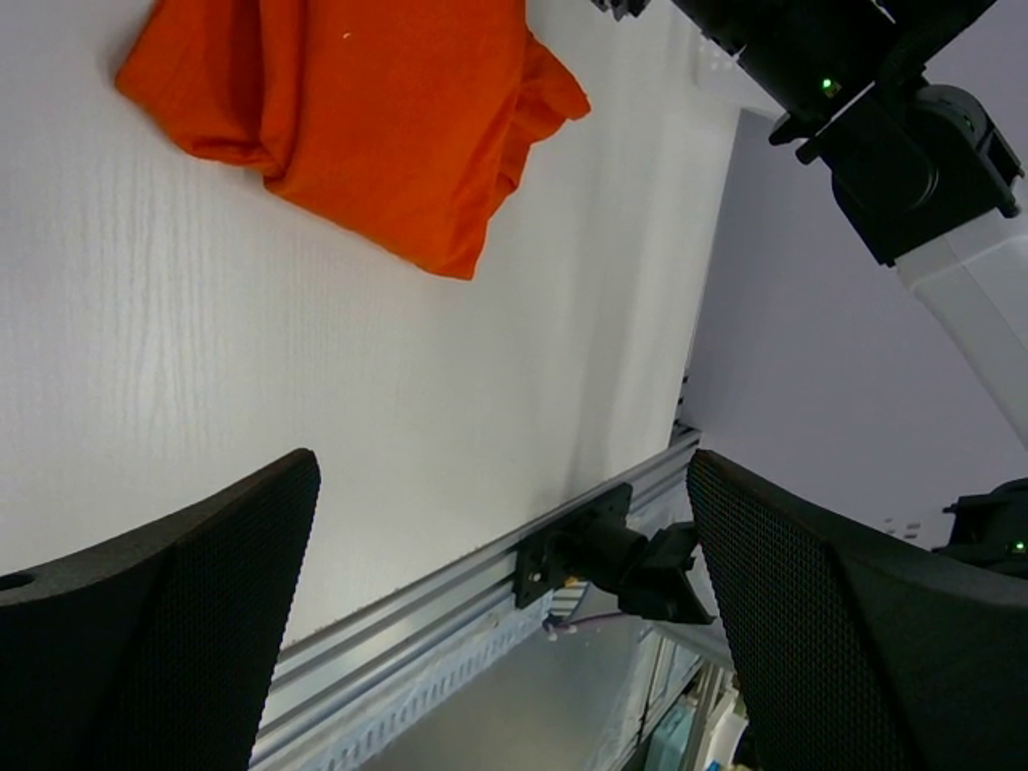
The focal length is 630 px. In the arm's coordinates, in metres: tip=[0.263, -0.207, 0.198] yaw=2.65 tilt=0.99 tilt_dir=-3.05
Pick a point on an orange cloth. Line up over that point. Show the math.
Orange cloth: pixel (391, 116)
Where the gripper would land: (143, 324)
Error right in the image ≈ 0.116 m
Error up in the image ≈ 0.078 m
Image right, in the arm's axes = (cos(yaw), sin(yaw)) = (cos(2.65), sin(2.65)) = (-0.882, 0.472)
Image up, in the arm's axes = (-sin(yaw), cos(yaw)) = (-0.472, -0.882)
Move = error right × image right + error up × image up = 0.116 × (-0.882, 0.472) + 0.078 × (-0.472, -0.882) = (-0.139, -0.014) m
Goal = tip + move = (0.263, -0.207) + (-0.139, -0.014) = (0.124, -0.221) m
Distance to move = √((-0.139)² + (-0.014)²) = 0.140 m
Already lined up (within 0.02 m)? 0.140 ≥ 0.02, so no
